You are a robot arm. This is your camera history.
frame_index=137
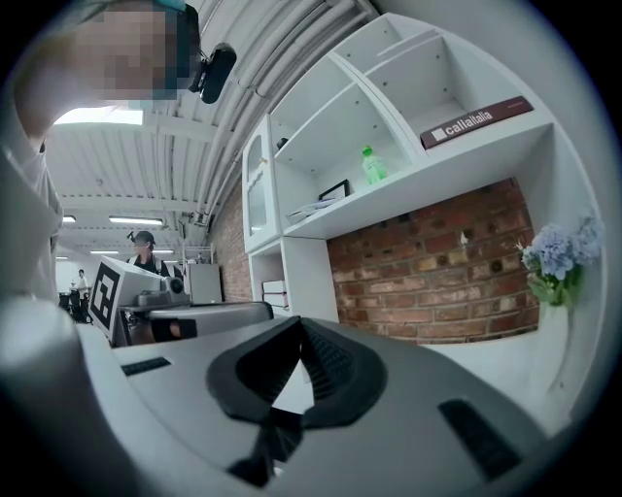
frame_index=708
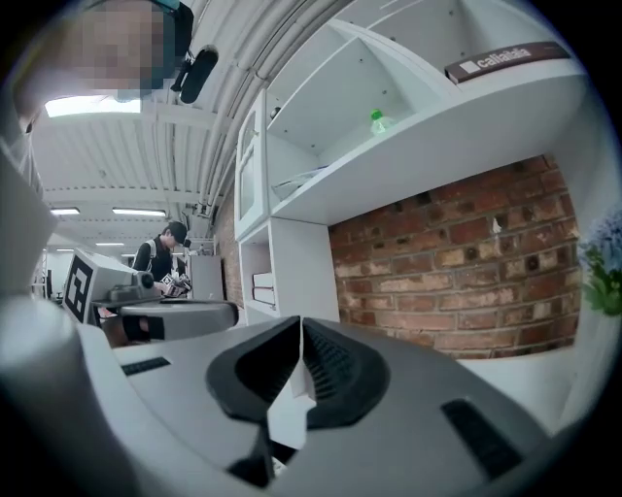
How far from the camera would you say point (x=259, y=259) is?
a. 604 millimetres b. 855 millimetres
a
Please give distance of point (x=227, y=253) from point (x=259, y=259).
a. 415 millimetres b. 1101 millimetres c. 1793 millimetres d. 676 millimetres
c
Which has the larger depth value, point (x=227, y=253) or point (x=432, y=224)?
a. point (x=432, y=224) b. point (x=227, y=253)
b
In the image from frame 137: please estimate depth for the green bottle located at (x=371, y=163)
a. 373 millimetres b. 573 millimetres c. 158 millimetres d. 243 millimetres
a
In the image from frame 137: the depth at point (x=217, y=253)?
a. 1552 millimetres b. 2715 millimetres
b
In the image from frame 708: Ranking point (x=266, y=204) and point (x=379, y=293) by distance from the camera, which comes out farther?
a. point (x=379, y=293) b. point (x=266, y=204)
a
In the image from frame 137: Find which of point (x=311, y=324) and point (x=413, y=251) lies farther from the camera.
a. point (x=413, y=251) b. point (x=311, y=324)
a
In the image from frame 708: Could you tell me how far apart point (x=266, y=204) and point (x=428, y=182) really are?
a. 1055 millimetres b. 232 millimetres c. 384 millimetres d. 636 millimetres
c
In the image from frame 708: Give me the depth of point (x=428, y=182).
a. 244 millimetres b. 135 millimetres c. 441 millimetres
a
